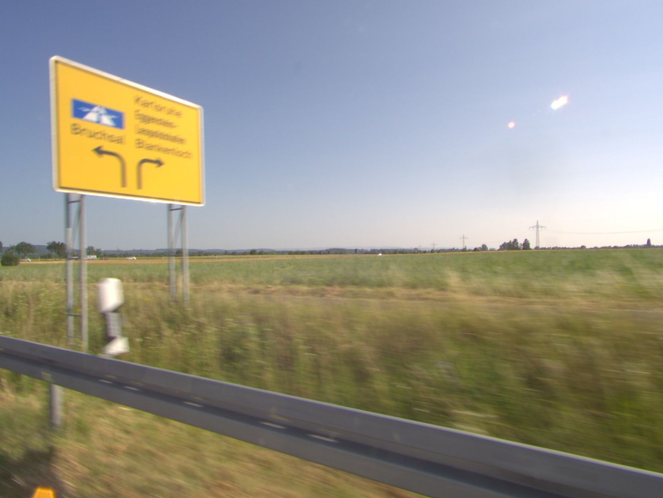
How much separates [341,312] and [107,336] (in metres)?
3.21

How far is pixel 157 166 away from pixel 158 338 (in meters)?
2.72

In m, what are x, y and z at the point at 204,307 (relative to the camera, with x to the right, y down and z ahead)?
(-2.07, 0.92, 6.89)

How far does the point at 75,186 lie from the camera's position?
5.96m

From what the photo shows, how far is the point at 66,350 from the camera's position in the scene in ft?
23.1

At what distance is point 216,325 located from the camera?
651 centimetres

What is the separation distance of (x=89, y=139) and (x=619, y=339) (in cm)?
695

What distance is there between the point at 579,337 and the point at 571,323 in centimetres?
26

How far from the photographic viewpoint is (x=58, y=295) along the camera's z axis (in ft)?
31.4

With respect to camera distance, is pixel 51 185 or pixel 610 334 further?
pixel 51 185

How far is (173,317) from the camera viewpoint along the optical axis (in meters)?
6.91

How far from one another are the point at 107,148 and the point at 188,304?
8.65ft

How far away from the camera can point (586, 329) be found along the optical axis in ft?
13.8

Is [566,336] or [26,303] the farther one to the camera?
[26,303]

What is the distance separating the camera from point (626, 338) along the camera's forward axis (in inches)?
157

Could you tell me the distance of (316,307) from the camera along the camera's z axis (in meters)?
6.32

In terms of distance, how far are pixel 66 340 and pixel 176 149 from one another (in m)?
3.67

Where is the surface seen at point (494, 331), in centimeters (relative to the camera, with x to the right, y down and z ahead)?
(180, 88, 463)

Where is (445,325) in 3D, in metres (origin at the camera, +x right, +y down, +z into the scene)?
(1.36, 0.88, 5.02)

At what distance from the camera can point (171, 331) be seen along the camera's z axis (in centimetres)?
630

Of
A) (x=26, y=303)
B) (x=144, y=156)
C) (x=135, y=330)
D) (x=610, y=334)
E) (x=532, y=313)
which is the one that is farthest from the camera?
(x=26, y=303)

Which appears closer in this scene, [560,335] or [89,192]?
[560,335]

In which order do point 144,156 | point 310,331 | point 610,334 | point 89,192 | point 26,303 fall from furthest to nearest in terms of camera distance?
point 26,303
point 144,156
point 89,192
point 310,331
point 610,334
